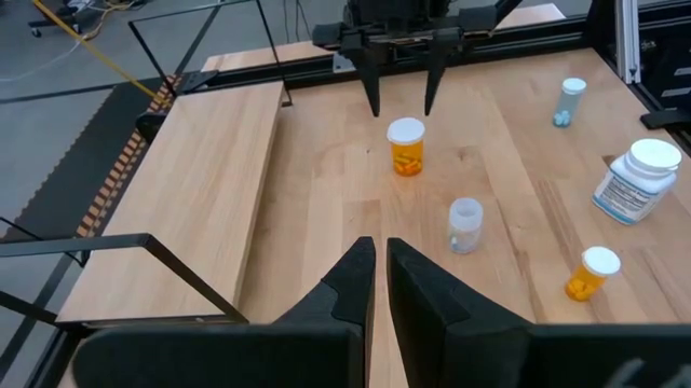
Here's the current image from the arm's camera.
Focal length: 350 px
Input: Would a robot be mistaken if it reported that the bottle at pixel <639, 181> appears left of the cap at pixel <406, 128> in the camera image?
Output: yes
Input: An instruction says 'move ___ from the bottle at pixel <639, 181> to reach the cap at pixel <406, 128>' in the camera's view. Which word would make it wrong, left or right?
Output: right
